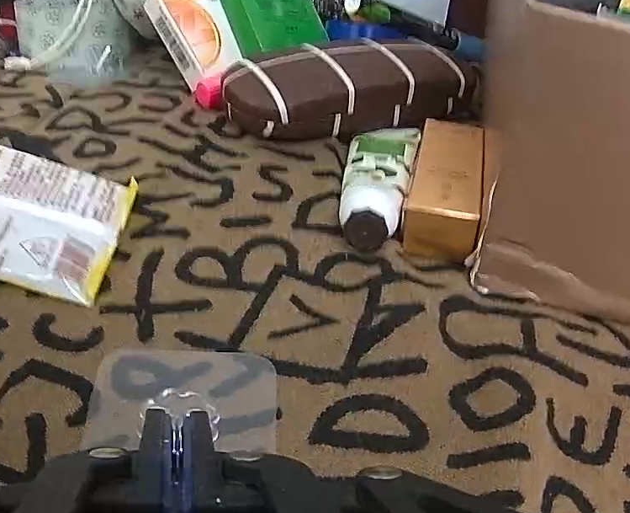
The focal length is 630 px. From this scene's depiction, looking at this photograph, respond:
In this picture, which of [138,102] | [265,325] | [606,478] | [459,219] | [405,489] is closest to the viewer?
[405,489]

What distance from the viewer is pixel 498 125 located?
24.2 centimetres

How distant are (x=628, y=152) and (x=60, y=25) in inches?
13.77

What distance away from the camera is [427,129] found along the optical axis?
0.302 meters

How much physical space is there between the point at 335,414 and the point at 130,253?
0.106 m

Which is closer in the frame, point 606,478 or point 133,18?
point 606,478

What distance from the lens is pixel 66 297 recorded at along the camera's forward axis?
210mm

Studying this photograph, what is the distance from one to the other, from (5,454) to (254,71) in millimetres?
229

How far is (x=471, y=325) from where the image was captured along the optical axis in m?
0.221

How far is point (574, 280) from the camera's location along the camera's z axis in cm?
23.5

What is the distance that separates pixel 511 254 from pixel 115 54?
296 mm

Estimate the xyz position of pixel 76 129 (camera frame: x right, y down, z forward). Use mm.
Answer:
(-127, -70, 318)

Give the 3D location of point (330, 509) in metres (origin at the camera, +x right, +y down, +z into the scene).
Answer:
(0.003, 0.033, 0.079)

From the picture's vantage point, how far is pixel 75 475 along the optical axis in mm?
85

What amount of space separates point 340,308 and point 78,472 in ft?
0.475

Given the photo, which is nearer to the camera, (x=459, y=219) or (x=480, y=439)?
(x=480, y=439)

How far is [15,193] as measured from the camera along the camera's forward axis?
0.718ft

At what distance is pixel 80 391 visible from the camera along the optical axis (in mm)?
179

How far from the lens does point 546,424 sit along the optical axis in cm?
18.8

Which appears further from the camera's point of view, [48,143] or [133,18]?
[133,18]

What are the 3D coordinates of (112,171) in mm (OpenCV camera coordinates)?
(-95, -41, 285)

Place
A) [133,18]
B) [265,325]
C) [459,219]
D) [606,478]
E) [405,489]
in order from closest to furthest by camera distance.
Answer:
[405,489] < [606,478] < [265,325] < [459,219] < [133,18]
